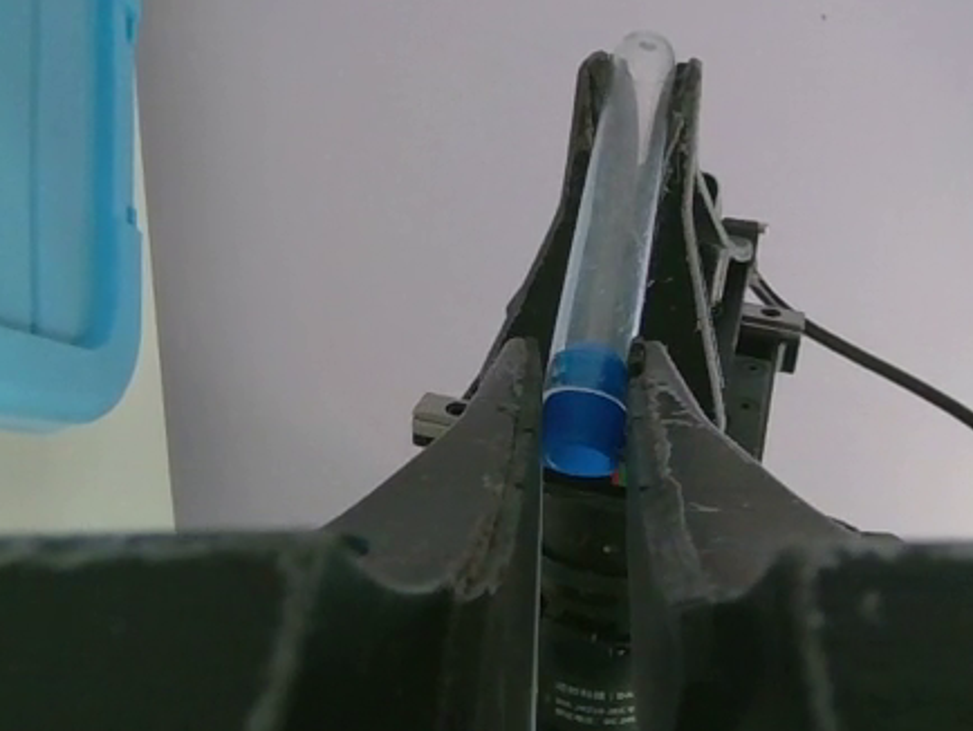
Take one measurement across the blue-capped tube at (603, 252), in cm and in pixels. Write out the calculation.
Physical size ≈ 1.2 cm
Opposite edges: (572, 248), (648, 259)
Apparent size = sqrt((648 - 572)^2 + (259 - 248)^2) = 77 px
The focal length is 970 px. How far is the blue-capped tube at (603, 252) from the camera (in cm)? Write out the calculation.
Depth = focal length * physical size / apparent size = 970 * 1.2 / 77 = 15.1 cm
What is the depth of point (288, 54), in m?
0.802
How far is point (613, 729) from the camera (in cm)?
26.5
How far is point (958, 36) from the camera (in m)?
0.813
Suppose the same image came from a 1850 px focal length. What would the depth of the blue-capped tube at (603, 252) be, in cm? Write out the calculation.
Depth = focal length * physical size / apparent size = 1850 * 1.2 / 77 = 28.8 cm
